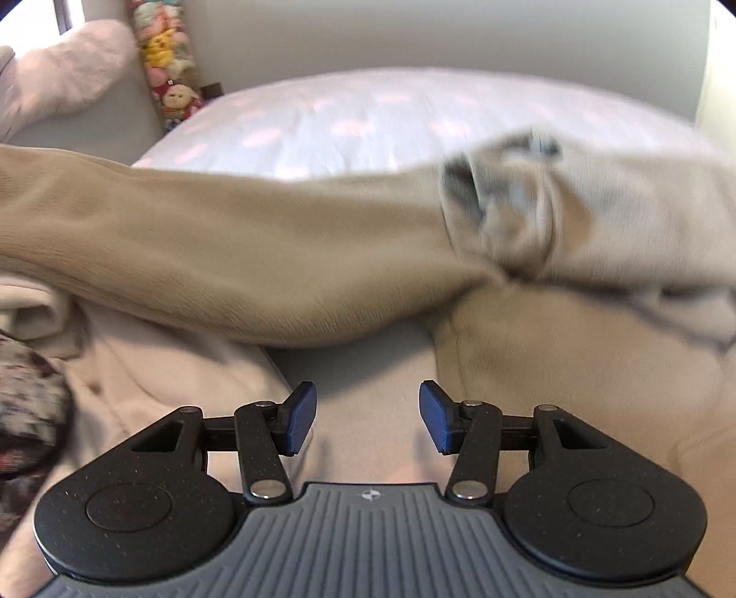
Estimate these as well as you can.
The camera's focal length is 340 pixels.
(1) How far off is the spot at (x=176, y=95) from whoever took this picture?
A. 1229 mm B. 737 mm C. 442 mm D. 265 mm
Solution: A. 1229 mm
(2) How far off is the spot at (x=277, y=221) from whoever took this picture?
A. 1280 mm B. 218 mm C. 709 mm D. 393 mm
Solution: B. 218 mm
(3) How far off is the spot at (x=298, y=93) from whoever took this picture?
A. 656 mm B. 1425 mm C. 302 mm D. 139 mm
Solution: A. 656 mm
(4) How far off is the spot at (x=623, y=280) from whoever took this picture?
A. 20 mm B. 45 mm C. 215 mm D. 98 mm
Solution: C. 215 mm
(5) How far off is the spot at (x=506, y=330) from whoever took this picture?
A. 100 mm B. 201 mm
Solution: B. 201 mm
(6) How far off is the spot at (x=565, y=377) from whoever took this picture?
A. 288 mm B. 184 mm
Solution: B. 184 mm
